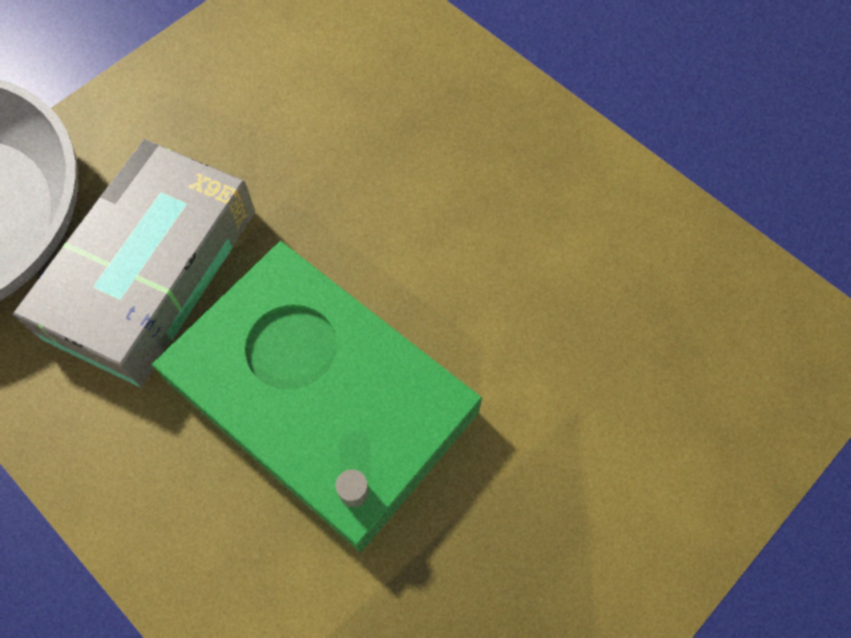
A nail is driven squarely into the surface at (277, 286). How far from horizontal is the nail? ~90°
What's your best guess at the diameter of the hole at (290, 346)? ~0.03 meters
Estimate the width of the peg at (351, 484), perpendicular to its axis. ~0.01 meters
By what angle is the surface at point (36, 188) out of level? ~0°
